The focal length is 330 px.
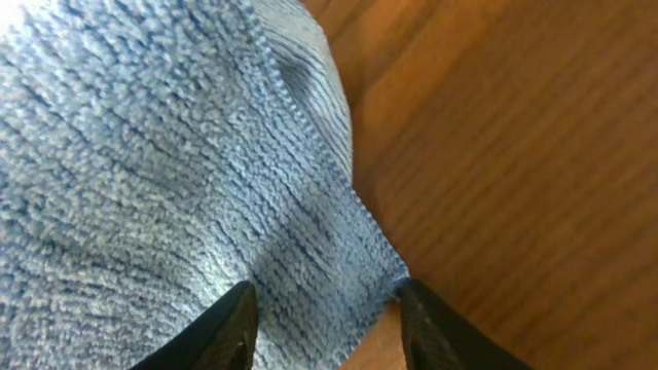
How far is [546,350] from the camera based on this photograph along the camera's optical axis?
7.6 centimetres

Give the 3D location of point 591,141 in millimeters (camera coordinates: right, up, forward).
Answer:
(58, 9, 73)

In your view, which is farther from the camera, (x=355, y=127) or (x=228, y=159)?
(x=355, y=127)

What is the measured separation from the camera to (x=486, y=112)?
8.6cm

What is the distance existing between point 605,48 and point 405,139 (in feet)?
0.160

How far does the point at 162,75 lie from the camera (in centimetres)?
6.6

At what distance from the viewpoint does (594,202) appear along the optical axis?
7.2 centimetres

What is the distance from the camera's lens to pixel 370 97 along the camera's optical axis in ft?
0.352

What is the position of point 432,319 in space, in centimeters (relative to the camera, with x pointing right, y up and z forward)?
(2.3, -2.9, 7.1)

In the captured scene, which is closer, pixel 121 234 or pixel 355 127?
pixel 121 234

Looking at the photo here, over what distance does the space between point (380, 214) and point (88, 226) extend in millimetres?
76

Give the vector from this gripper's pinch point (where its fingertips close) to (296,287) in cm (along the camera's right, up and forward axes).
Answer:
(-0.8, 0.4, 0.3)

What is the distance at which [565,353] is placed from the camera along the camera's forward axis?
74 millimetres

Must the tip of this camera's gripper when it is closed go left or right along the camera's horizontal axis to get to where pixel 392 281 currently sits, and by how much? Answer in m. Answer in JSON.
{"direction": "right", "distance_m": 0.019}

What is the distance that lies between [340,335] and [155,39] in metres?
0.089

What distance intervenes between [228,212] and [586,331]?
9.0 centimetres

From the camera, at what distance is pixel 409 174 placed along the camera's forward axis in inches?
3.87

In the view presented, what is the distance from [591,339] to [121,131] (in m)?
0.108

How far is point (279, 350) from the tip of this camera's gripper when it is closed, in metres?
0.022

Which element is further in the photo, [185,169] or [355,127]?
[355,127]

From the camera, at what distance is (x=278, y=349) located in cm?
10.1

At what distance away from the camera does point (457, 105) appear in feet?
0.297

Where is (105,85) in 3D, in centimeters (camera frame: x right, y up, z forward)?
(-4.1, 1.8, 6.1)

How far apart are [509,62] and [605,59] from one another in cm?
1.9
